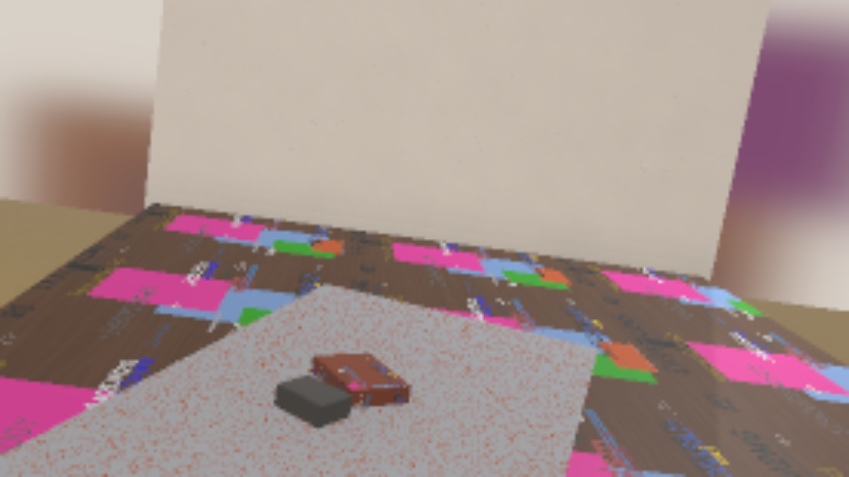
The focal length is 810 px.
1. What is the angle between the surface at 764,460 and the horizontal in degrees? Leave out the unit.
0
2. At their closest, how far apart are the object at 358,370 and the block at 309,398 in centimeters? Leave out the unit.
0.9
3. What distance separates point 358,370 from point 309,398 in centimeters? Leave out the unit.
6.9
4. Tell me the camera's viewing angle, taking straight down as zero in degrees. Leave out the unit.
79
